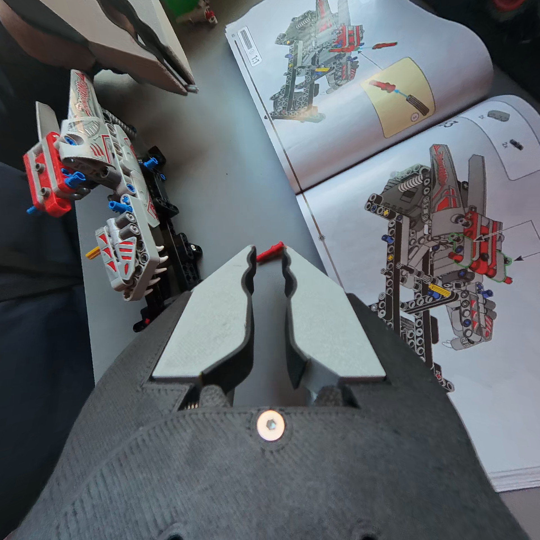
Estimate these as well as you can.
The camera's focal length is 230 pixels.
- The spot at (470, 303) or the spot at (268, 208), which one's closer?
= spot at (470, 303)
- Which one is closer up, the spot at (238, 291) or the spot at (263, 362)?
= spot at (238, 291)
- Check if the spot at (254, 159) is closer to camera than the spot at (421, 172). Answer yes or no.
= no
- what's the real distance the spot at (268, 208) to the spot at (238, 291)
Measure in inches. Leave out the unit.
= 4.0
